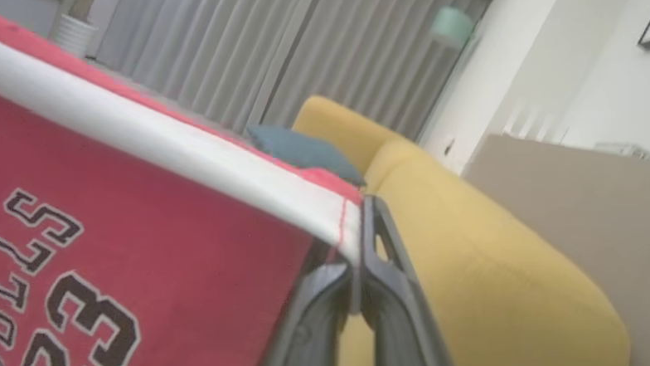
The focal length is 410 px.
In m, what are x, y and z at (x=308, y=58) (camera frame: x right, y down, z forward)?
(-0.143, -1.130, 3.715)

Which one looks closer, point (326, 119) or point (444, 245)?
point (444, 245)

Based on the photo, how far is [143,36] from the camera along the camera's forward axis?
12.676 feet

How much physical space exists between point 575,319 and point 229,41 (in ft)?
12.441

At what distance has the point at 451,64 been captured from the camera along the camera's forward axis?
3564mm

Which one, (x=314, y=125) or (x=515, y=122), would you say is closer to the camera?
(x=515, y=122)

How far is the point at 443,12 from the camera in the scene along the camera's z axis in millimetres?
2997

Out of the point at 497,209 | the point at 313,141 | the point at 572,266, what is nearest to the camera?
the point at 572,266

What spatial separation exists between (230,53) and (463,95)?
222.1cm

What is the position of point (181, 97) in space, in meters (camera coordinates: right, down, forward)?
(-1.335, -0.798, 3.894)

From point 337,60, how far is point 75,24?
6.690 feet

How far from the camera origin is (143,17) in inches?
150.95

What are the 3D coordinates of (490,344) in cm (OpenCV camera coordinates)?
(19.7, 19.3, 47.4)

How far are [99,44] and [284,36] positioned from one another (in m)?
1.753

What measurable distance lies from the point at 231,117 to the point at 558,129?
9.598 feet

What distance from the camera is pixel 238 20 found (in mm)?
3733

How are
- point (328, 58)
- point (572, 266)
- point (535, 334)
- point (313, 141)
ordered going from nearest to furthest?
1. point (535, 334)
2. point (572, 266)
3. point (313, 141)
4. point (328, 58)

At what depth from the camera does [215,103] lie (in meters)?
3.876

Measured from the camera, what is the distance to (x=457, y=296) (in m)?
0.491

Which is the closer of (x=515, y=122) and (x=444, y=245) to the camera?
(x=444, y=245)

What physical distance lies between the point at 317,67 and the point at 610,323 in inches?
137.13

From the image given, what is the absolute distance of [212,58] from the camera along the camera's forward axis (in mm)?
3818

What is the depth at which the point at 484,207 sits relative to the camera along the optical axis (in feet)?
2.581
